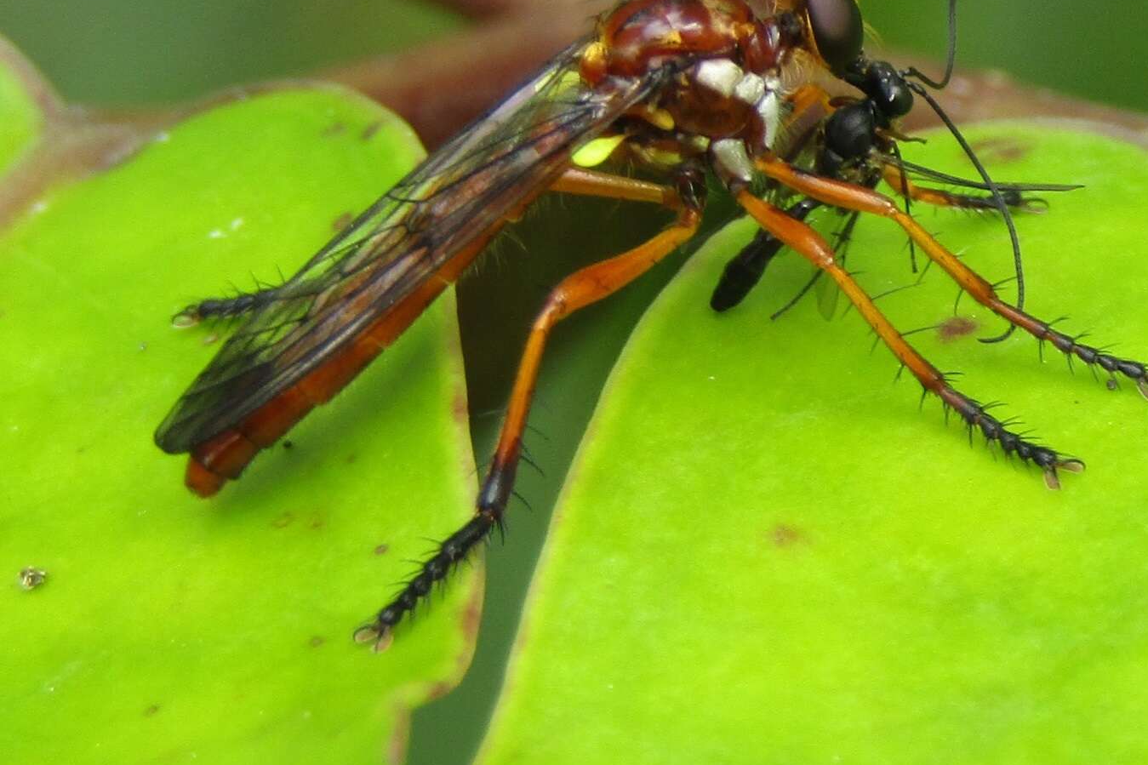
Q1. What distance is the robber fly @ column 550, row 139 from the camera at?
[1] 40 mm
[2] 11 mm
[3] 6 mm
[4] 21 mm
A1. [1] 40 mm

